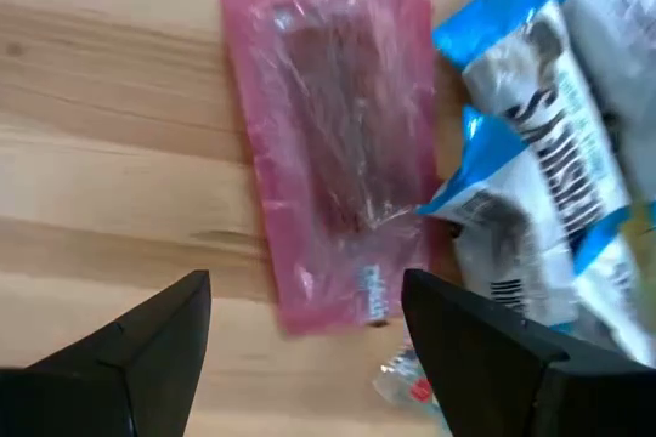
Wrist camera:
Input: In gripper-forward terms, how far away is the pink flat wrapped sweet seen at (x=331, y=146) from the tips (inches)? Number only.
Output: 0.7
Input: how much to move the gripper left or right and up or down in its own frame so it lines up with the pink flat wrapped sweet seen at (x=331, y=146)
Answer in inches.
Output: 0.2 right and 1.4 up
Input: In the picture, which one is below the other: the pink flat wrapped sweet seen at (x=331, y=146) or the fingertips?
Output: the fingertips
